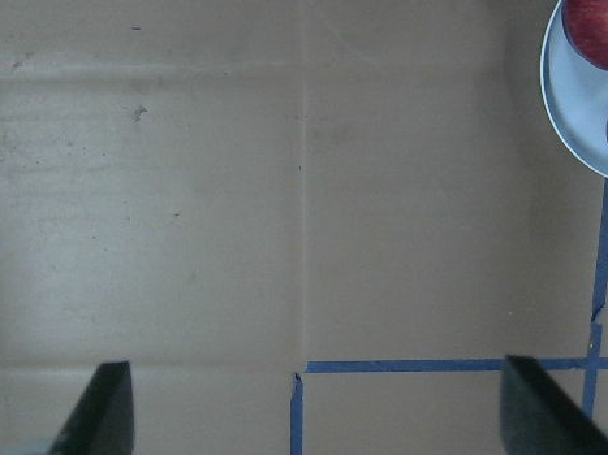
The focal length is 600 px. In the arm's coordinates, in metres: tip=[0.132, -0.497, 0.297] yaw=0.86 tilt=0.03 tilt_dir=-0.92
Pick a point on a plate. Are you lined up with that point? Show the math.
Plate: pixel (580, 91)
Spot straight below the gripper: (289, 183)
Offset right in the image ≈ 0.210 m
Offset up in the image ≈ 0.064 m
Image right, in the arm's axes = (cos(yaw), sin(yaw)) = (cos(0.86), sin(0.86)) = (0.652, 0.758)
Image up, in the arm's axes = (-sin(yaw), cos(yaw)) = (-0.758, 0.652)
Move = offset right × image right + offset up × image up = 0.210 × (0.652, 0.758) + 0.064 × (-0.758, 0.652) = (0.088, 0.201) m
Target = tip + move = (0.132, -0.497) + (0.088, 0.201) = (0.220, -0.296) m
Length of the move = √(0.088² + 0.201²) = 0.219 m
Lined up (within 0.02 m)? 0.219 ≥ 0.02, so no
